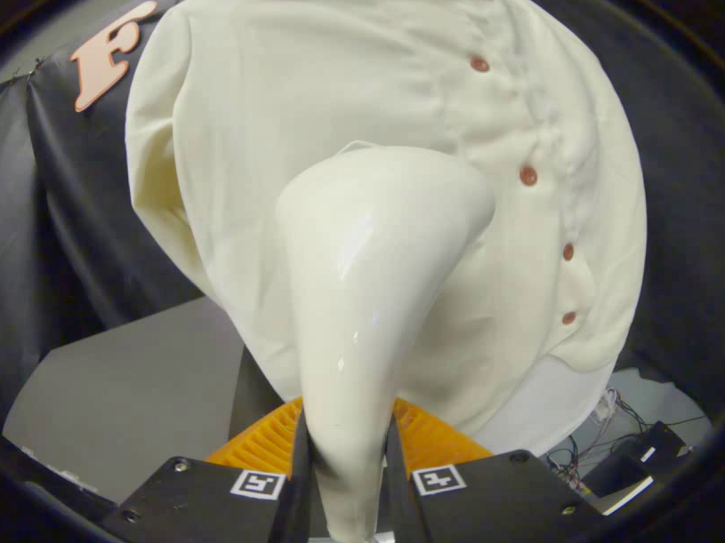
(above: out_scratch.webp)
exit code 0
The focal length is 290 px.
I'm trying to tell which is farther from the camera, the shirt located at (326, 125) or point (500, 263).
point (500, 263)
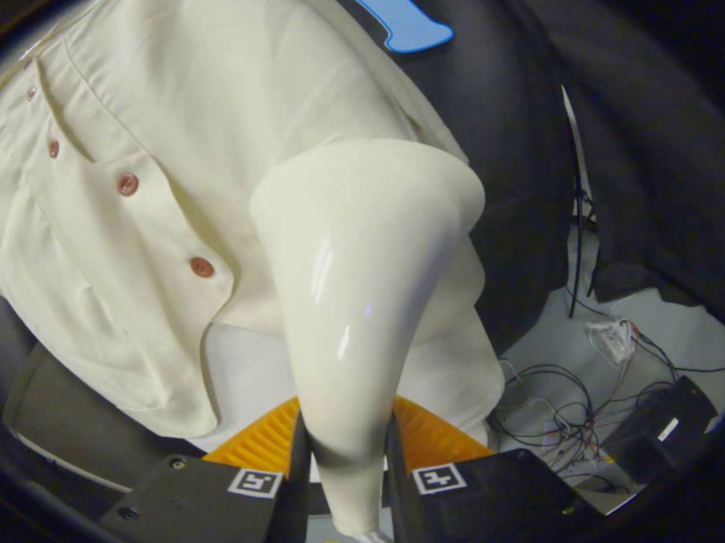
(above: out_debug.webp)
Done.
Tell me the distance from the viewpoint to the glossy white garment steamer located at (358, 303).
9.9 cm
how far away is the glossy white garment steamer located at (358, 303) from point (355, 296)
0.3 cm
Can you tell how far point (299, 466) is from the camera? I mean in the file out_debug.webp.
7.6 cm
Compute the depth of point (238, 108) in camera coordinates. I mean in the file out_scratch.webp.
13.8 cm
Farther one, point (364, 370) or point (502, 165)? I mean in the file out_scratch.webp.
point (502, 165)
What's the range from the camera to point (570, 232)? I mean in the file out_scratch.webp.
19.4 cm
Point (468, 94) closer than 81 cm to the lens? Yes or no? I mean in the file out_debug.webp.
yes
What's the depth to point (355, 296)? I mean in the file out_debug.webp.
9.9 cm
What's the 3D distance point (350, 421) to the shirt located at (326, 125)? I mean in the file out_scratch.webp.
16.8 cm
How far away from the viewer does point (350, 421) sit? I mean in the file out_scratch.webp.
9.2 cm
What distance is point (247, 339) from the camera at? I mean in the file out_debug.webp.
18.8 cm
